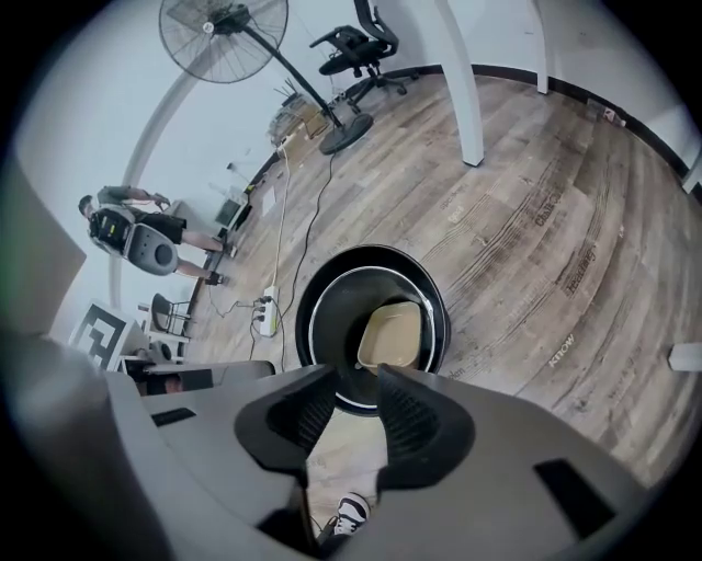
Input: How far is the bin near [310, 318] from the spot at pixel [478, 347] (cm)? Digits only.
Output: 37.0
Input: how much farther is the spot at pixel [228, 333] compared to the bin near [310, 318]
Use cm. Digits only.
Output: 74.1
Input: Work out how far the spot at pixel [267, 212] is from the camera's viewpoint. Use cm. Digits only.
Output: 117.6
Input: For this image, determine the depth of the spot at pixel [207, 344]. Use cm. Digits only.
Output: 128.1
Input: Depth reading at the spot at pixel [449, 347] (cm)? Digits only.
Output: 35.0
